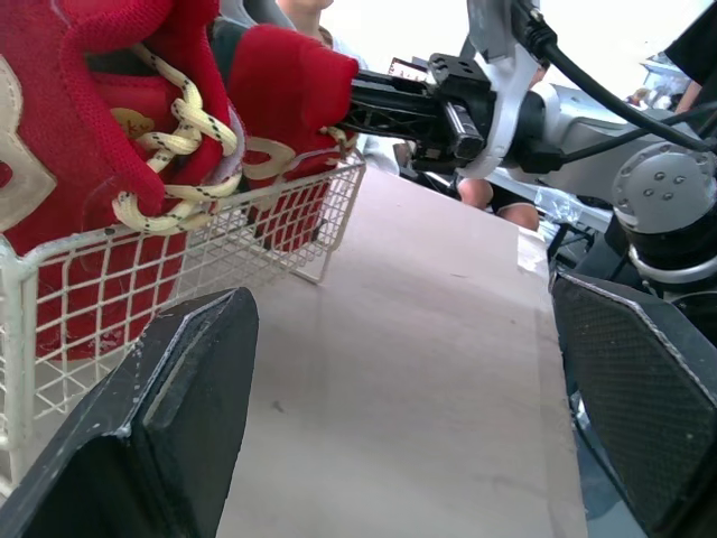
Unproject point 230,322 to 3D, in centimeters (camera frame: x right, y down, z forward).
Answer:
(-2.3, 1.0, 7.9)

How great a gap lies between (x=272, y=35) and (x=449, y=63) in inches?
3.79

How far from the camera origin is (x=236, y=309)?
8.4 centimetres

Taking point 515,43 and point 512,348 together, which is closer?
point 515,43

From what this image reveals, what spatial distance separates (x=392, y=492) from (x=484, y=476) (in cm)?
5.9

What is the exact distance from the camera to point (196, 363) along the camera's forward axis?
6.5 cm

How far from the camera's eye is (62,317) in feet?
0.502

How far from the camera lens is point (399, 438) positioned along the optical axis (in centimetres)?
24.8

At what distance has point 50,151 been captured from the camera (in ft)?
0.396

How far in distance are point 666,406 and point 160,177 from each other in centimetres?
14.3

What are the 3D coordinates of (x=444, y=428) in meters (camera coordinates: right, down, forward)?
(0.050, 0.098, 0.267)

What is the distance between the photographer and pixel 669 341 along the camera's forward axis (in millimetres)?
65

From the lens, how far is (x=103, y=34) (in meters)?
0.106

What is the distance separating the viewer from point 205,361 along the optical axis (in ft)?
0.222

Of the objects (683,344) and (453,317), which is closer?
(683,344)

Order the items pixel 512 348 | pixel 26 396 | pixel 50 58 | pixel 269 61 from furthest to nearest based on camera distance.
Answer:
pixel 512 348
pixel 269 61
pixel 26 396
pixel 50 58

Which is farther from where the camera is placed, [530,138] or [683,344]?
[530,138]

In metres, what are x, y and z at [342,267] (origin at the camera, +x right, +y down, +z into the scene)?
(-0.018, 0.001, 0.415)

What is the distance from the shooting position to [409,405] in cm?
27.7

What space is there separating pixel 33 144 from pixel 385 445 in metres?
0.206

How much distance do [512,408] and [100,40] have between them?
0.300m

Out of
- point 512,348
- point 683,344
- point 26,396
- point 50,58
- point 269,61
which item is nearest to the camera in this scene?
point 683,344

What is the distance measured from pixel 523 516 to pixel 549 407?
0.107 meters
